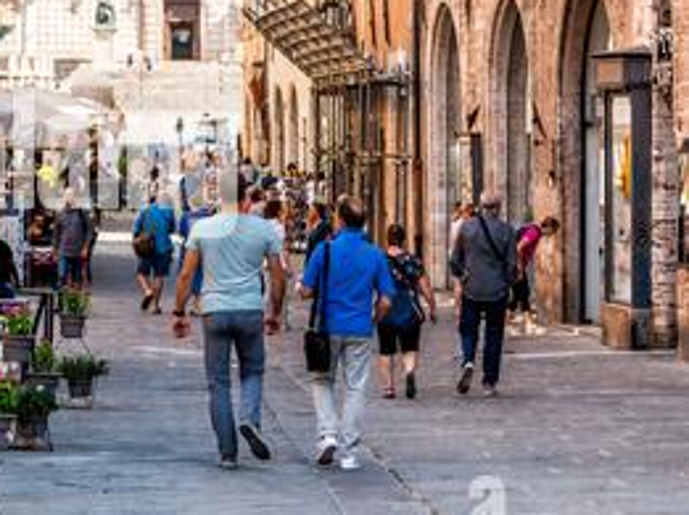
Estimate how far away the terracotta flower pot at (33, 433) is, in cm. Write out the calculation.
Edges: (14, 433), (50, 433)
True span: about 23.8 cm
Apparent span = 50 - 14 = 36 px
Focal length: about 3320 px
Depth = focal length * true span / apparent span = 3320 * 23.8 / 36 = 2194.9 cm
